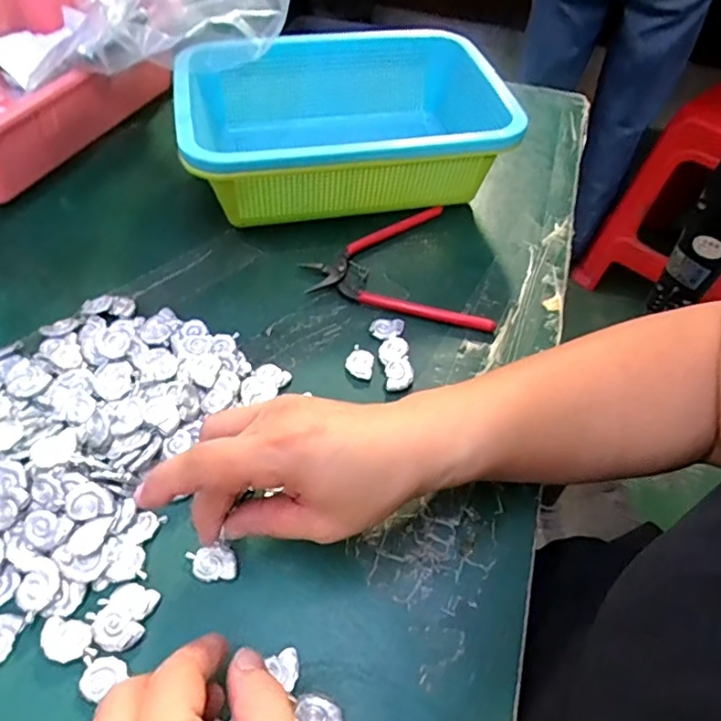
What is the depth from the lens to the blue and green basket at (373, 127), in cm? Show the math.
Edges: (176, 147), (526, 114)
Actual size across the line of sight ≈ 30.5 cm
Size in the image = √((526 - 176)² + (147 - 114)²) = 352 px
Focal length ≈ 570 px
Depth = focal length × actual size / size in the image = 570 × 30.5 / 352 = 49.4 cm
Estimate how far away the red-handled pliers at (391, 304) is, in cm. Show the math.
Edges: (301, 266), (496, 329)
Actual size across the line of sight ≈ 15.9 cm
Size in the image = √((496 - 301)² + (329 - 266)²) = 205 px
Depth = focal length × actual size / size in the image = 570 × 15.9 / 205 = 44.2 cm
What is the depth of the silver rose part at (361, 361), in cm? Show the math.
Edges: (346, 358), (372, 373)
Actual size across the line of sight ≈ 2.1 cm
Size in the image = √((372 - 346)² + (373 - 358)²) = 30 px
Depth = focal length × actual size / size in the image = 570 × 2.1 / 30 = 39.9 cm
